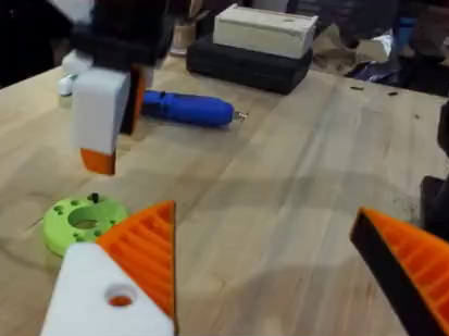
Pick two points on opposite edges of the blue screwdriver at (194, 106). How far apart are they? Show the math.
Physical size ≈ 4.5 cm
Opposite edges: (192, 124), (196, 95)
Size in pixels = sqrt((196 - 192)^2 + (124 - 95)^2) = 29 px
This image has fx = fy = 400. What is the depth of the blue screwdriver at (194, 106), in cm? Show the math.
Depth = focal length * physical size / size in pixels = 400 * 4.5 / 29 = 62.1 cm
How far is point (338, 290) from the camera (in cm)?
37.7
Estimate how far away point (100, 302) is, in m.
0.128
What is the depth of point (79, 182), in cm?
49.9
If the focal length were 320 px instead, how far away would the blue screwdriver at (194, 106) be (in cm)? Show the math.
Depth = focal length * physical size / size in pixels = 320 * 4.5 / 29 = 49.7 cm
